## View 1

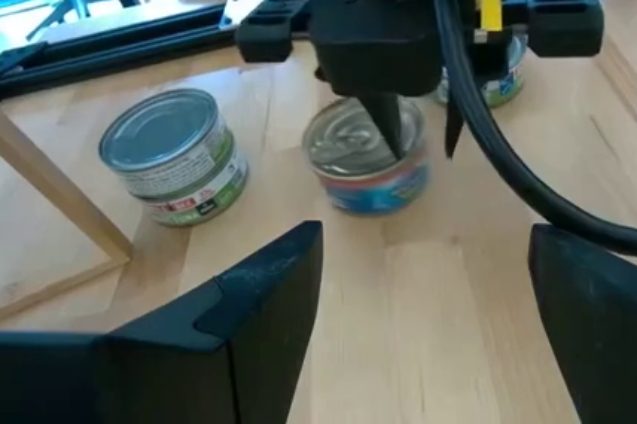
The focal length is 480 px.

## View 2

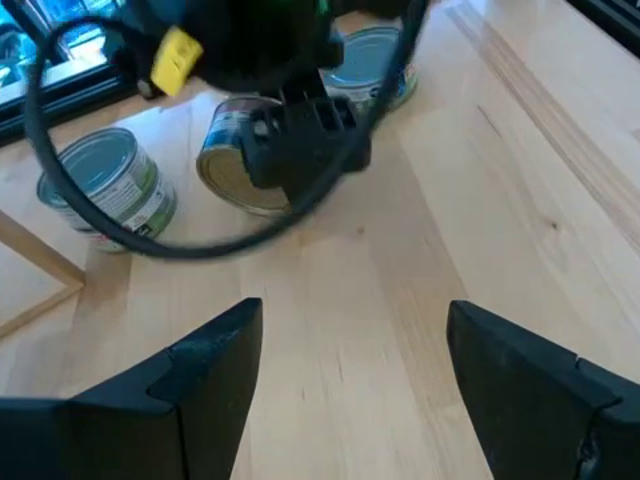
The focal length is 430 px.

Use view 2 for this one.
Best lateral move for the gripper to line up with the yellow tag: left.
